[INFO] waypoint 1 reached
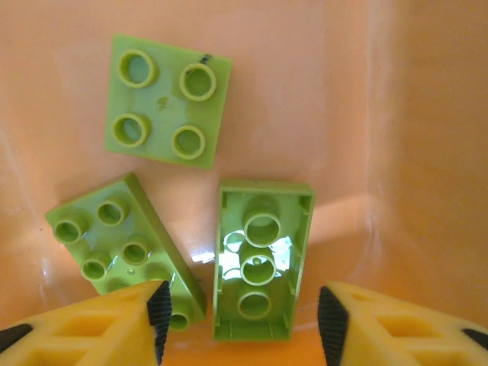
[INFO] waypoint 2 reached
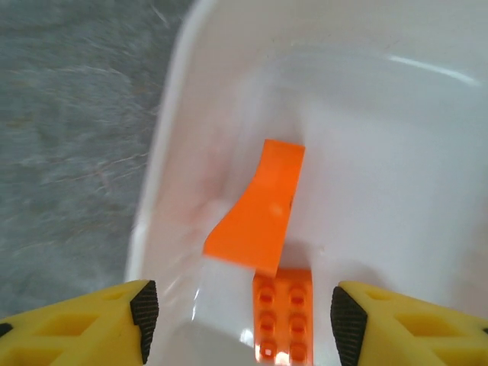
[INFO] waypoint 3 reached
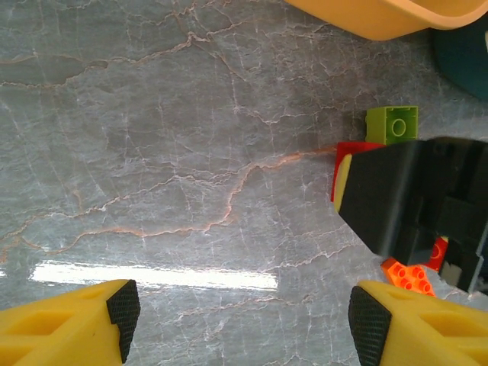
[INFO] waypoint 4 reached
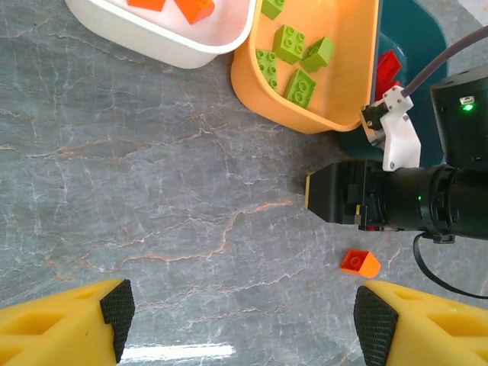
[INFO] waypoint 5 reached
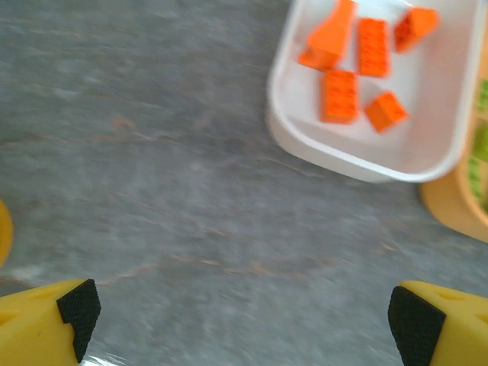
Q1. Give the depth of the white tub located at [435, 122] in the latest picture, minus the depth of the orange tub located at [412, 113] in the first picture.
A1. 174 millimetres

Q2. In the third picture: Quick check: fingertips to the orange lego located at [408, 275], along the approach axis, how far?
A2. 134 millimetres

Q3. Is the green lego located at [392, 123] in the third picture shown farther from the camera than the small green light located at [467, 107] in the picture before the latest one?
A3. yes

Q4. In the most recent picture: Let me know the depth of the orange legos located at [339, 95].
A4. 282 millimetres

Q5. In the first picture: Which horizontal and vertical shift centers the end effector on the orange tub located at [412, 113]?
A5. 54 millimetres right / 50 millimetres up

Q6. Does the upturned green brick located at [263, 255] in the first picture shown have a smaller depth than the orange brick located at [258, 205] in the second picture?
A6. yes

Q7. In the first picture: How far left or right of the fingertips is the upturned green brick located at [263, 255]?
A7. 7 millimetres right

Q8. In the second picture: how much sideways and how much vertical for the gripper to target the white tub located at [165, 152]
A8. 30 millimetres left / 33 millimetres up

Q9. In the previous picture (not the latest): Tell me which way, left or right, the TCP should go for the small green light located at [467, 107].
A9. right

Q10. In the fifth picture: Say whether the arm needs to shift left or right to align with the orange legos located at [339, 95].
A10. right

